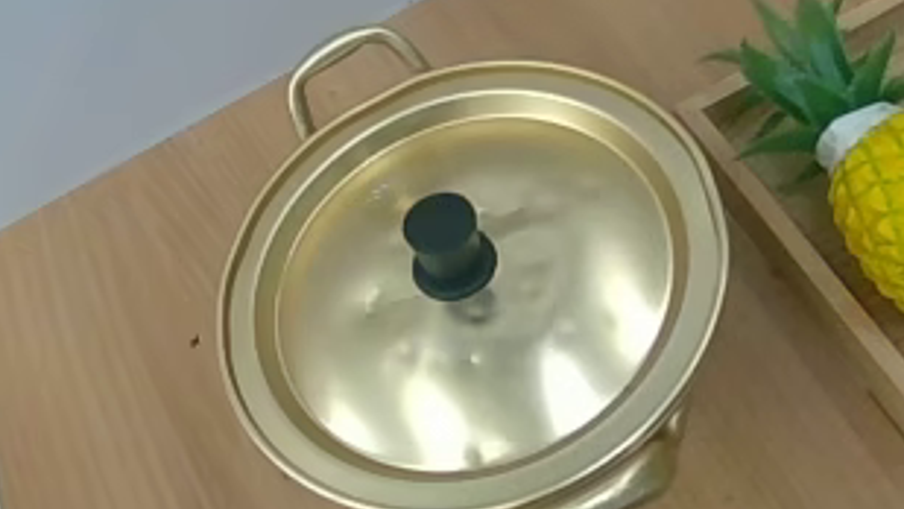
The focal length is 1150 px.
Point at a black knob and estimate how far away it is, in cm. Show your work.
Location: (454, 258)
Edge pixels: (421, 199), (468, 293)
Apparent size = sqrt((468 - 421)**2 + (293 - 199)**2) = 105 px
Real size ~ 3.3 cm
Depth = focal length * real size / apparent size = 1150 * 3.3 / 105 = 36.1 cm
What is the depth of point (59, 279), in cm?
51.0
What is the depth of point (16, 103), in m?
0.490
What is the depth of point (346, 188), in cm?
40.3
